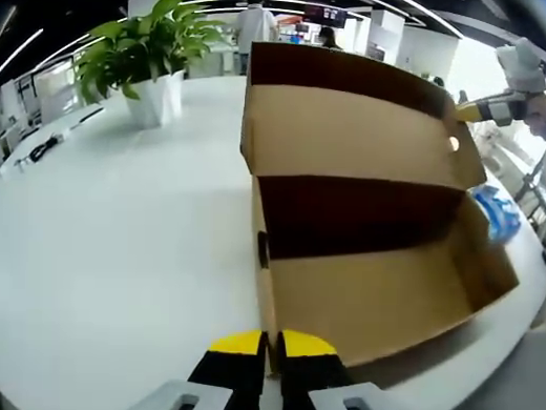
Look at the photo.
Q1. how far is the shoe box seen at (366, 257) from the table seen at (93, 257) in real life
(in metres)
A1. 0.338

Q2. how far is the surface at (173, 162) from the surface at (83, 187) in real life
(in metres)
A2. 0.194

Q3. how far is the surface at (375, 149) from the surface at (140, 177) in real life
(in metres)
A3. 0.354

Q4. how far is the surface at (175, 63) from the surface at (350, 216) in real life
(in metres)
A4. 0.486

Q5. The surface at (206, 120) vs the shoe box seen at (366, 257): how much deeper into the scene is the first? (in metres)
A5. 0.268

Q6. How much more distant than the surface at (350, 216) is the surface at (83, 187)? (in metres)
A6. 0.074

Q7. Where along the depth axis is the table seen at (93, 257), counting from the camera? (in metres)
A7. 0.213

